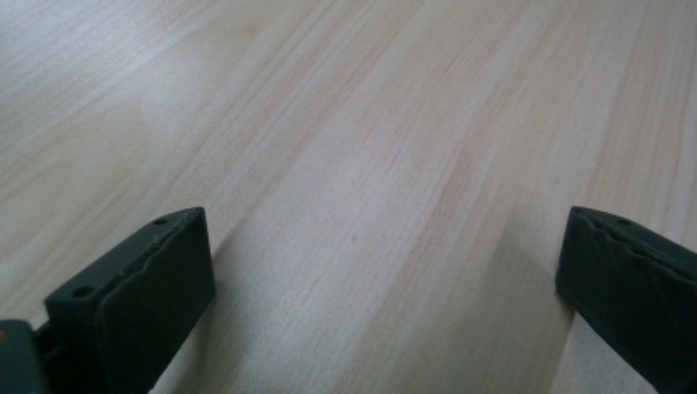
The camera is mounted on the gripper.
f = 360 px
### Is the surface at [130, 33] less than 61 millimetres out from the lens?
No.

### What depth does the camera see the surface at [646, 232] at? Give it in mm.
Roughly 68 millimetres.

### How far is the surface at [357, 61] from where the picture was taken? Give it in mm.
Roughly 135 millimetres.

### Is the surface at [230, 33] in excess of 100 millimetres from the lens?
Yes.

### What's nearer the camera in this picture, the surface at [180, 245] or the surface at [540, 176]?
The surface at [180, 245].

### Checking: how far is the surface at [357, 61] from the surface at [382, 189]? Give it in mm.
Roughly 55 millimetres.

